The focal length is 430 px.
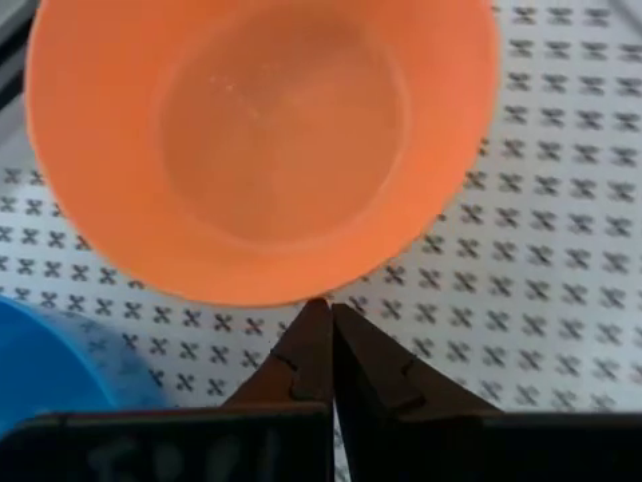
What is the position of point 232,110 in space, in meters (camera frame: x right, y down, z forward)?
(-0.031, -0.044, 0.146)

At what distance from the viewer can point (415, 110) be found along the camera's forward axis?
13.3 centimetres

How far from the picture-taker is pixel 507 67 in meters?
0.146

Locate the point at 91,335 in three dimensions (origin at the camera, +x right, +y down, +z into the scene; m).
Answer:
(-0.070, 0.029, 0.128)

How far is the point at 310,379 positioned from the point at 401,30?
10.8 cm

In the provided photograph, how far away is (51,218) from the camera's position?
0.511ft

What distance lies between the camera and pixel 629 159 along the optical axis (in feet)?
0.466

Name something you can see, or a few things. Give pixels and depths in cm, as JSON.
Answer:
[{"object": "orange bowl", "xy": [264, 134], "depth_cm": 14.5}]

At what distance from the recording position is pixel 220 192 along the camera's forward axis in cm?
14.4

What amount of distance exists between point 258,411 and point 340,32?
0.442 ft

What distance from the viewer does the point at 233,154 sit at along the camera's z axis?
0.145 metres

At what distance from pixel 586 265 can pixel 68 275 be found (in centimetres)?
17.8

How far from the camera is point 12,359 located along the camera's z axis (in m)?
0.152

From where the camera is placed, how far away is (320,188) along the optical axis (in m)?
0.143

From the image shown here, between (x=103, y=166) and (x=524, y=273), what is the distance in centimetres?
13.5
